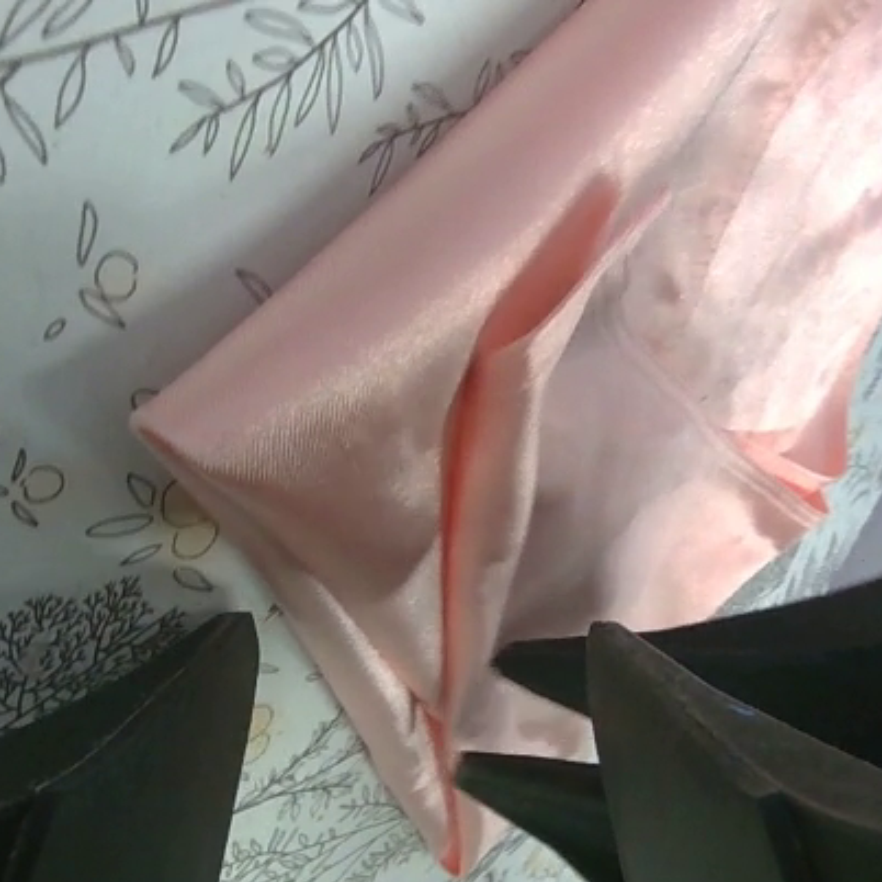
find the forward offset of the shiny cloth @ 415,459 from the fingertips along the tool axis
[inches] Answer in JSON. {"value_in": 0.7}
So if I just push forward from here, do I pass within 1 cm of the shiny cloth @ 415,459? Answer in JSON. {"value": false}
